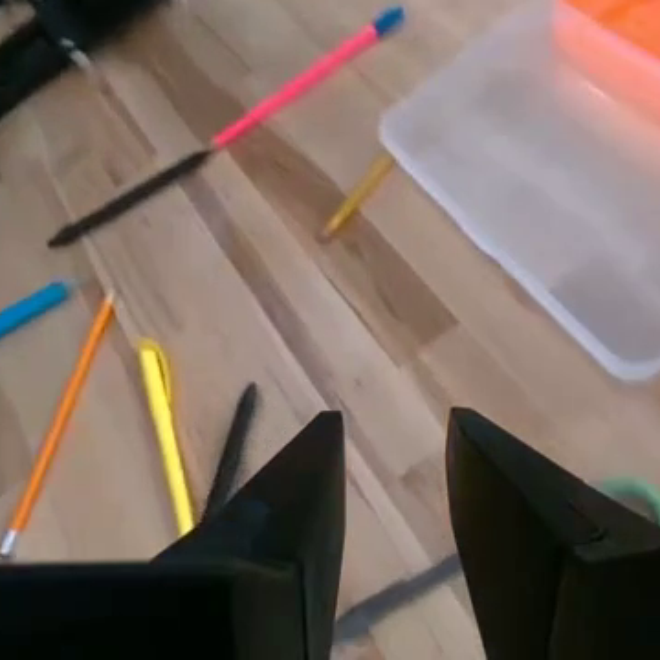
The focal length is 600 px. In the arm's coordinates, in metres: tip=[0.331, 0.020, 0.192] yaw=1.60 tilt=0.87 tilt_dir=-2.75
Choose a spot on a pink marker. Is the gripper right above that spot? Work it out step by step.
Pink marker: at (310, 81)
Spot straight below the gripper: (521, 539)
Offset right in the picture ~ -0.112 m
Offset up in the picture ~ 0.328 m
Picture right, in the arm's axes = (cos(yaw), sin(yaw)) = (cos(1.60), sin(1.60)) = (-0.029, 1.000)
Picture up, in the arm's axes = (-sin(yaw), cos(yaw)) = (-1.000, -0.029)
Move = offset right * picture right + offset up * picture up = -0.112 * (-0.029, 1.000) + 0.328 * (-1.000, -0.029) = (-0.325, -0.122) m
Target = tip + move = (0.331, 0.020) + (-0.325, -0.122) = (0.006, -0.102) m
Distance to move = sqrt((-0.325)**2 + (-0.122)**2) = 0.347 m
Lined up (within 0.02 m)? 0.347 >= 0.02, so no
